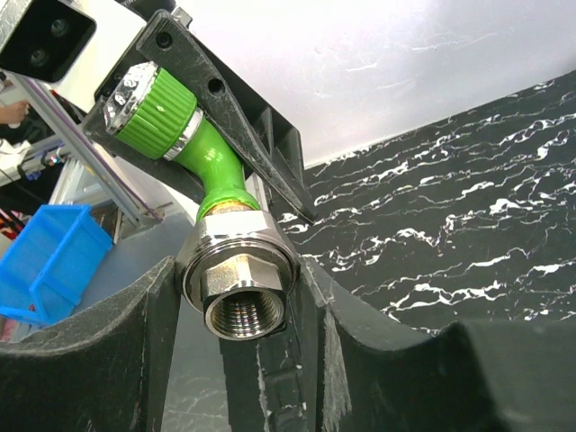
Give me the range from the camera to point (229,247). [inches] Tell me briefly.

From the viewpoint of this photo, point (229,247) is 4.7 inches away.

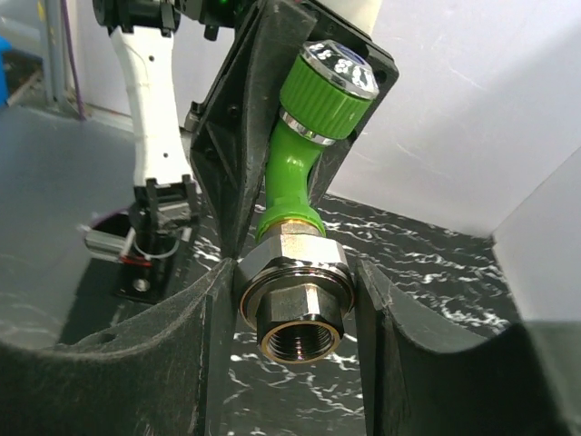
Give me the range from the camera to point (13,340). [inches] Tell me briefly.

From the viewpoint of this photo, point (13,340) is 19.0 inches away.

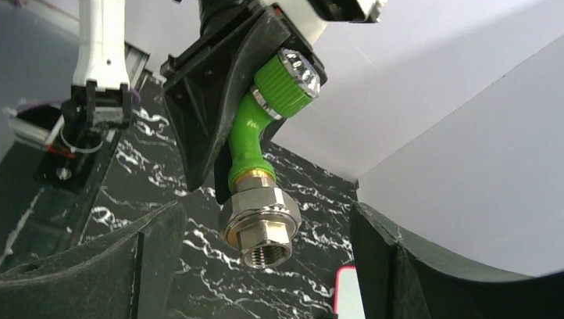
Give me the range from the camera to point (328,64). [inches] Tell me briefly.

From the viewpoint of this photo, point (328,64) is 32.8 inches away.

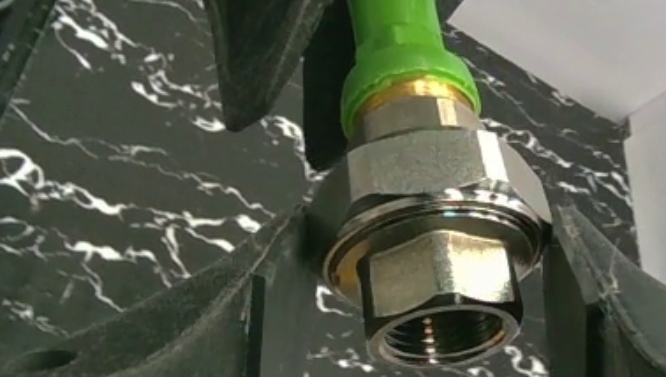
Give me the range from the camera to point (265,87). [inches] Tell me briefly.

From the viewpoint of this photo, point (265,87) is 6.8 inches away.

